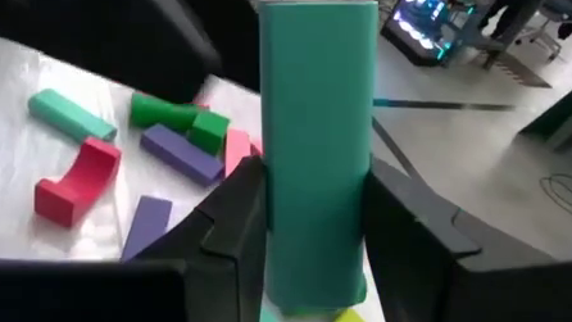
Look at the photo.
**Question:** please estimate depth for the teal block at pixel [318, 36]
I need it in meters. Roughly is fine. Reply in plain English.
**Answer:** Around 0.09 m.

